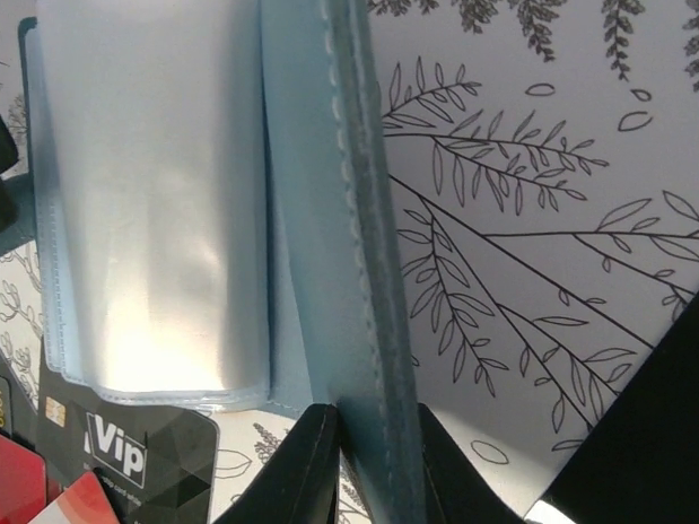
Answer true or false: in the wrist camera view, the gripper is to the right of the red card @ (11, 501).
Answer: true
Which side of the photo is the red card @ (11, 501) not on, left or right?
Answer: right
